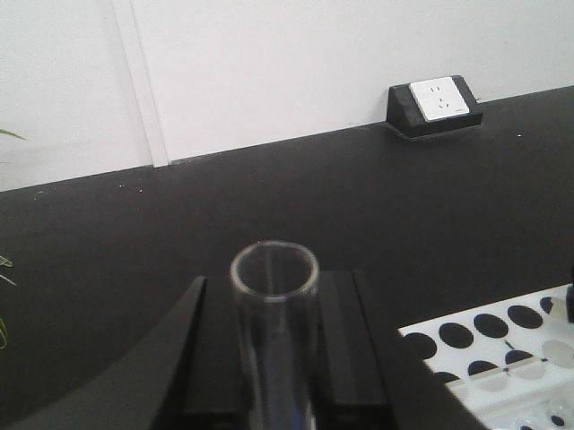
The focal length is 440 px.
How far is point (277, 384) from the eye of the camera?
9.3 centimetres

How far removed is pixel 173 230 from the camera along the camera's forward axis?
599mm

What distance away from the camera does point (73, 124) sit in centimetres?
69.7

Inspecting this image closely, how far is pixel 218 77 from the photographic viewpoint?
0.725 meters

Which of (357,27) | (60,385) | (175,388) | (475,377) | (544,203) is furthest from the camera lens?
(357,27)

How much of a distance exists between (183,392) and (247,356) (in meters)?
0.017

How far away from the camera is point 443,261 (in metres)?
0.516

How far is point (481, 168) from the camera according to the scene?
2.244 ft

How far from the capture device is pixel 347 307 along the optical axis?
0.327 feet

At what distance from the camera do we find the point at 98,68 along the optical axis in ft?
2.182

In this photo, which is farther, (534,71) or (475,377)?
(534,71)

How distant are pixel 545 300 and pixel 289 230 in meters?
0.309

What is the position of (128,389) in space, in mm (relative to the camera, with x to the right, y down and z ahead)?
(-24, 31, 71)

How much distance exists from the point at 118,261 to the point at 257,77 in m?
0.377

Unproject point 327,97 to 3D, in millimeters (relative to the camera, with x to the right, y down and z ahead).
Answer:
(92, -179, 799)

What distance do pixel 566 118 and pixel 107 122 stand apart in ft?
2.637

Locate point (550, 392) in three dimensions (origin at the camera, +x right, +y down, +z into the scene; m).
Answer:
(0.173, 0.125, 0.282)

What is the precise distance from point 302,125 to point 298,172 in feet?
0.457

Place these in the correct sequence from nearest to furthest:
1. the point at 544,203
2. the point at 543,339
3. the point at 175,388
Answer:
1. the point at 175,388
2. the point at 543,339
3. the point at 544,203

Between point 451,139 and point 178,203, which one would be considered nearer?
point 178,203

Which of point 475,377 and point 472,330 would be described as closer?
point 475,377

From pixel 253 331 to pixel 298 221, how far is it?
50.9 centimetres

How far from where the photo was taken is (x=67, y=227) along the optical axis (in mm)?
622
